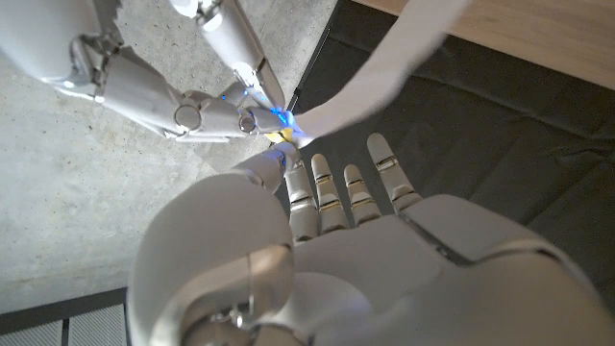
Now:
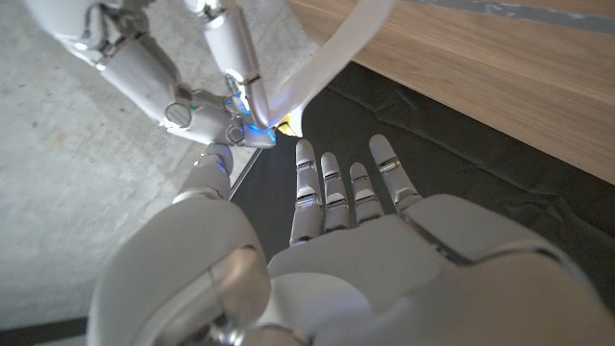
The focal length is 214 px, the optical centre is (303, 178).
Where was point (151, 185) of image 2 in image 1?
[192, 168]
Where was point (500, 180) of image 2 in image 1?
[552, 128]
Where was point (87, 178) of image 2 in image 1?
[140, 168]
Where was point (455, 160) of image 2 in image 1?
[498, 111]
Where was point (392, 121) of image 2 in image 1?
[424, 74]
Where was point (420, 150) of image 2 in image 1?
[456, 103]
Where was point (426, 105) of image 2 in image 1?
[463, 50]
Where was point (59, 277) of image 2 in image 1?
[134, 251]
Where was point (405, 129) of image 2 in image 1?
[438, 81]
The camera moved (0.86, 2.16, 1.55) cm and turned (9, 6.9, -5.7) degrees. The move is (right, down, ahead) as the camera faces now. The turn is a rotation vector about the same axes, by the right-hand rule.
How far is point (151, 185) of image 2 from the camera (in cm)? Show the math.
In image 1: (192, 168)
Lens distortion: small
Without the rotation = (192, 168) rotated by (-9, -6.9, 5.7) degrees = (157, 189)
Shift in x = 157 - 151 = 6 px, too small to triangulate
Estimated depth ≈ 82.7 cm
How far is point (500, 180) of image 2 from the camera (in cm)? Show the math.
In image 1: (552, 128)
Lens distortion: small
Without the rotation = (552, 128) rotated by (-9, -6.9, 5.7) degrees = (497, 187)
Shift in y = 187 - 180 = 7 px, too small to triangulate
Estimated depth ≈ 42.9 cm
